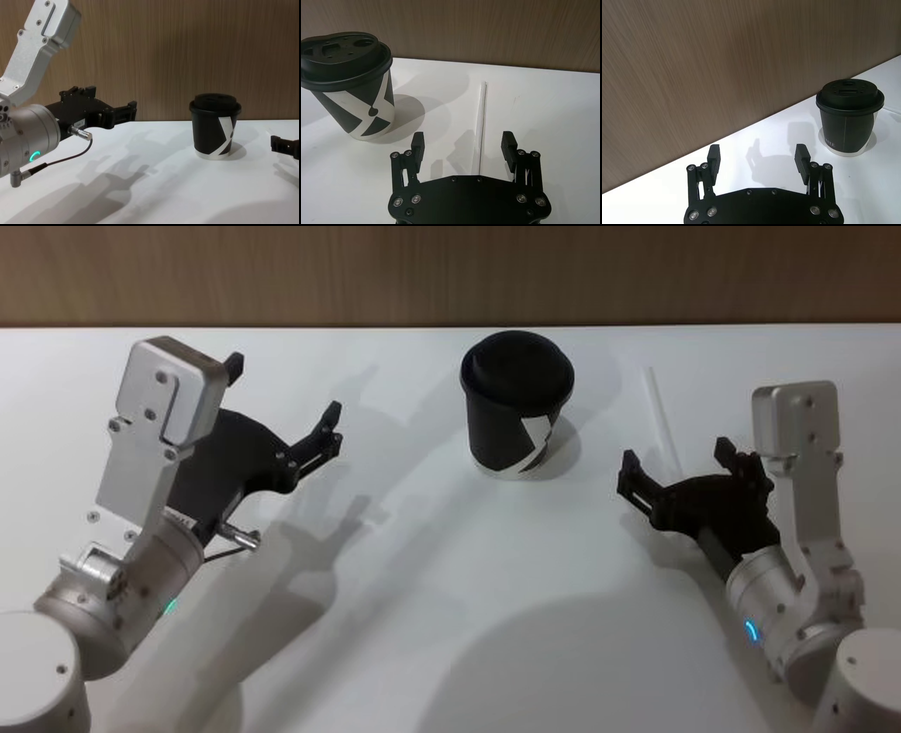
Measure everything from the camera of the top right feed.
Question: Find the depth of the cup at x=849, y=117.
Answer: 24 centimetres

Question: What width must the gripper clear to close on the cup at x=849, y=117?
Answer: 9 centimetres

